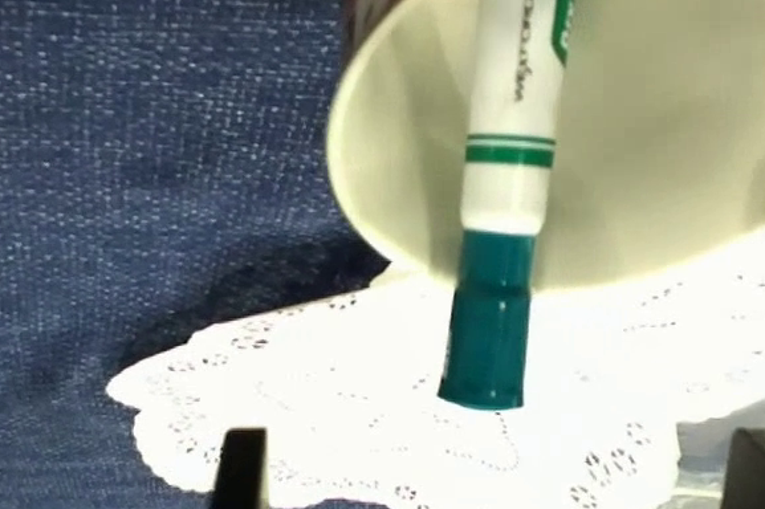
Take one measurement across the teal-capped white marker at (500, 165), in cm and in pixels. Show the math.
Physical span ≈ 1.6 cm
Endpoints: (465, 161), (550, 172)
Span in the image = sqrt((550 - 465)^2 + (172 - 161)^2) = 86 px
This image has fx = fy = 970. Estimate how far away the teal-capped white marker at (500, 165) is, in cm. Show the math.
Depth = focal length * physical span / span in the image = 970 * 1.6 / 86 = 18.0 cm
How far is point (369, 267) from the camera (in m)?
0.35
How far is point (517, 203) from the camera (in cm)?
18.0
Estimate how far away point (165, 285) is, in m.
0.36
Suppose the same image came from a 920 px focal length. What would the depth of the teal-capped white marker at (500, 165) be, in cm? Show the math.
Depth = focal length * physical span / span in the image = 920 * 1.6 / 86 = 17.1 cm
